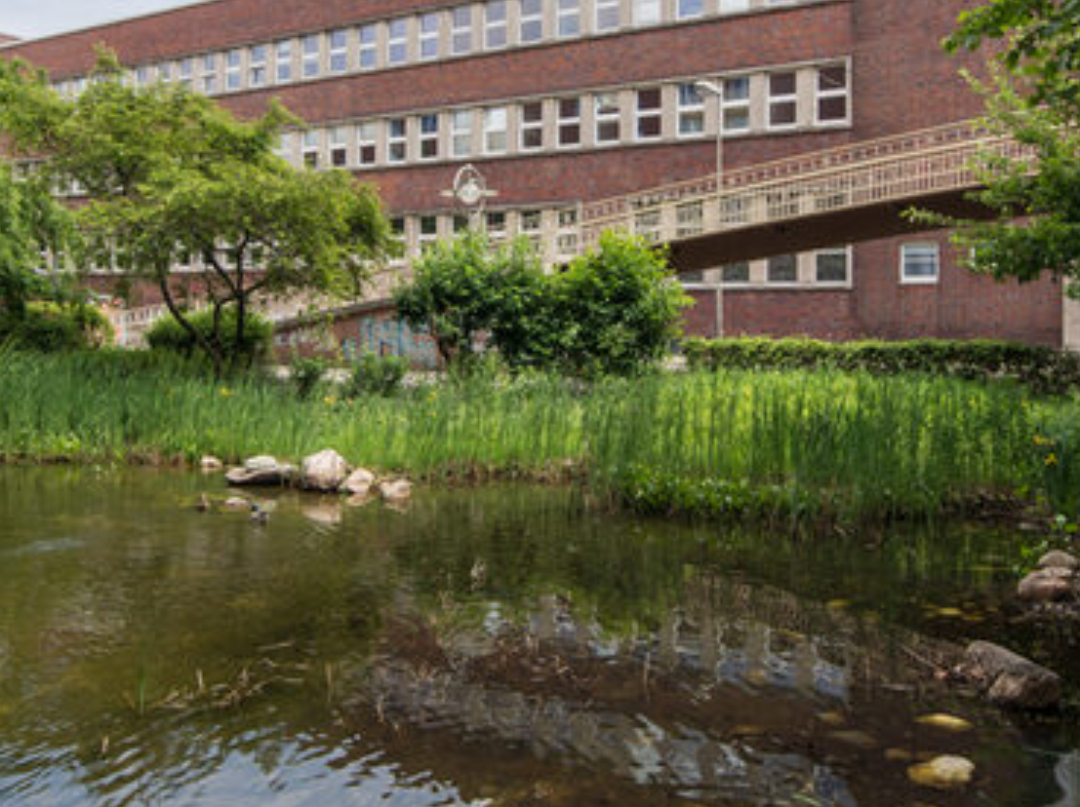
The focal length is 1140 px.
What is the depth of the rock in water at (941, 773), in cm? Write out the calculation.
Opposite edges: (907, 771), (975, 771)
Real size ~ 26.6 cm
Size in pixels = 975 - 907 = 68 px
Depth = focal length * real size / size in pixels = 1140 * 26.6 / 68 = 445.9 cm
